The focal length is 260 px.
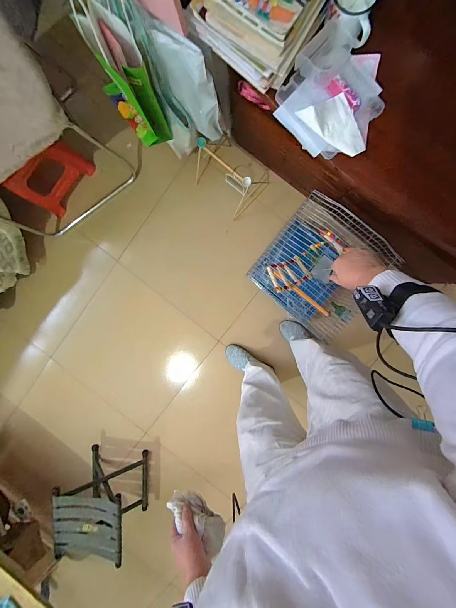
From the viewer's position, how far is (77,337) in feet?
4.26

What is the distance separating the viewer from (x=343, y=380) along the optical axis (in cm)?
60.0

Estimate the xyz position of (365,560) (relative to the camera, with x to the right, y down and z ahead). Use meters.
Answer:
(0.086, 0.161, 0.164)

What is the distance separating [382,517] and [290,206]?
1133 mm

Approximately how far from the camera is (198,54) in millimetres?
593

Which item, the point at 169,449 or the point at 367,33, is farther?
the point at 169,449

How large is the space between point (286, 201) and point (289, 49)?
661 mm

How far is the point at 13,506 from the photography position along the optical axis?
1113 mm

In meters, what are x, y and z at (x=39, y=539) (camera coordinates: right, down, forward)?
(-0.771, 0.961, 1.066)

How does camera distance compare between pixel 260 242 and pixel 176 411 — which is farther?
pixel 176 411

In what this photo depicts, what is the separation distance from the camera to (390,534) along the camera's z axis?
0.17 metres

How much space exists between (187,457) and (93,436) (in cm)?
48.1

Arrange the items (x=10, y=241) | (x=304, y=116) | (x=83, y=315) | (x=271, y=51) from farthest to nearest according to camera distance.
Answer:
(x=83, y=315) → (x=10, y=241) → (x=304, y=116) → (x=271, y=51)

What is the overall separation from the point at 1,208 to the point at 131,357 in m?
0.81

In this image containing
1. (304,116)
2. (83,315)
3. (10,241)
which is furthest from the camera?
(83,315)

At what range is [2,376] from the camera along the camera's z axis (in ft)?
4.44

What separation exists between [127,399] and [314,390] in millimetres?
990

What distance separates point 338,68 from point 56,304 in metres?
1.49

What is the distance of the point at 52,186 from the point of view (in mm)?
1077

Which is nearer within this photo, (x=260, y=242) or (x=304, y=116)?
(x=304, y=116)

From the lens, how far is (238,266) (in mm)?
1196

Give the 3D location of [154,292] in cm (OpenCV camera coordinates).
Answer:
(-35.6, -5.5, 127.2)

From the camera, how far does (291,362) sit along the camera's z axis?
1169 mm
